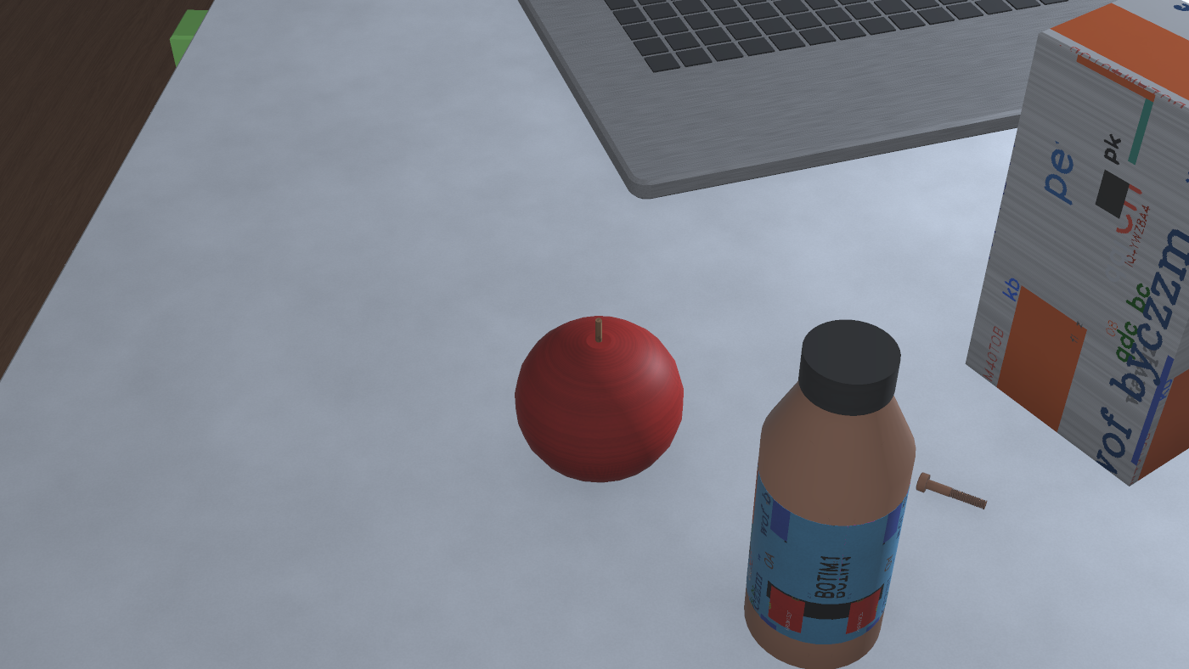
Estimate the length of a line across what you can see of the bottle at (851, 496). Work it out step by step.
Real size: about 4.8 cm
Opposite edges: (756, 486), (905, 502)
Apparent size = sqrt((905 - 756)^2 + (502 - 486)^2) = 150 px
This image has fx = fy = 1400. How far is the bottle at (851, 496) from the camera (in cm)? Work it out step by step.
Depth = focal length * real size / apparent size = 1400 * 4.8 / 150 = 44.8 cm
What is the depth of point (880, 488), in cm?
43.8
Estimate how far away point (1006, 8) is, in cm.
83.2
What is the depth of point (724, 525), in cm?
54.6
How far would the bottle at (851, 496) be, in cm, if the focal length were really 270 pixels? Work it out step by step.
Depth = focal length * real size / apparent size = 270 * 4.8 / 150 = 8.6 cm
